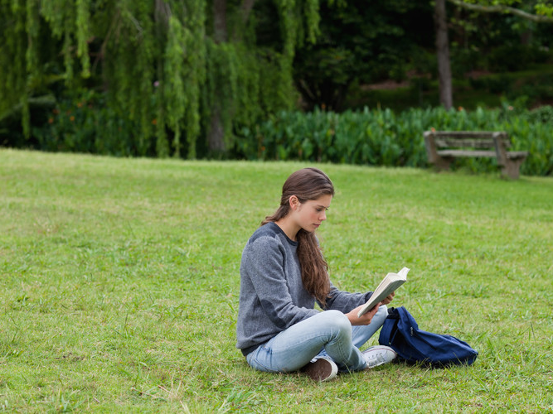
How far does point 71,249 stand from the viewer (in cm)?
723

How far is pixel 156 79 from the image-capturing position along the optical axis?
49.7ft

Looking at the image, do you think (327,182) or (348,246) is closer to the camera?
(327,182)

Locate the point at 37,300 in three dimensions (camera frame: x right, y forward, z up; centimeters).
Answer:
(-174, 540, -69)

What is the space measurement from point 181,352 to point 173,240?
3502mm

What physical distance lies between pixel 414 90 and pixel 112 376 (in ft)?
92.6

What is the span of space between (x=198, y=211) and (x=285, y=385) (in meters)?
6.01

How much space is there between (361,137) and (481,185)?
3958mm

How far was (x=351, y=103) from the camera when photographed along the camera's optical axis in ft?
95.3

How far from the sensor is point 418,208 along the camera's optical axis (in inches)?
411

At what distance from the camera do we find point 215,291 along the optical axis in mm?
5961

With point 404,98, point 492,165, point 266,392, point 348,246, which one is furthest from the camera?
point 404,98

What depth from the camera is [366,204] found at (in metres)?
10.5

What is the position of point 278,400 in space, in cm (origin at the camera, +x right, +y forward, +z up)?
(1, 357, -93)

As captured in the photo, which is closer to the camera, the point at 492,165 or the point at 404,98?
the point at 492,165

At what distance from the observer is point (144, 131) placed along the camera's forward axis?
51.5ft

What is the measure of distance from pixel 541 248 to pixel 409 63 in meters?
19.1

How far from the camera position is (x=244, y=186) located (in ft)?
39.6

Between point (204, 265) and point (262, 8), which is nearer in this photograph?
point (204, 265)

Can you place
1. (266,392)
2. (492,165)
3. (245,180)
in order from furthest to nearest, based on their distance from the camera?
(492,165) → (245,180) → (266,392)

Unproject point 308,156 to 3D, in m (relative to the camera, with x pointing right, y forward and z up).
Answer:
(0.72, 16.98, 1.17)

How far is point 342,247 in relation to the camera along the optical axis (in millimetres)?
7754

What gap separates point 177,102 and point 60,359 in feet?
35.8
